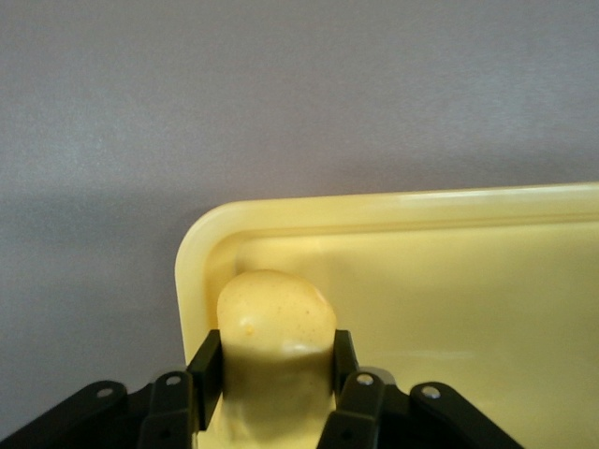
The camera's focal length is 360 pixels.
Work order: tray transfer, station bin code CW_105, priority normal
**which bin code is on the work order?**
Bin code CW_105

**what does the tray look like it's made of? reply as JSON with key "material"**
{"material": "plastic"}

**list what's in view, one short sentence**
A yellow tray, a rounded pale yellow object, black gripper jaws and a plain grey surface.

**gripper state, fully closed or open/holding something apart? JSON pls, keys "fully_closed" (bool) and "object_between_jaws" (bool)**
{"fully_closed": false, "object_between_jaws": true}

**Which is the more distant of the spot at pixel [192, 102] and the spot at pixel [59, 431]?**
the spot at pixel [192, 102]

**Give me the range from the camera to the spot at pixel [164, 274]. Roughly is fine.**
21 cm

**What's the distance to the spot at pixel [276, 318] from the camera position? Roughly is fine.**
14 cm

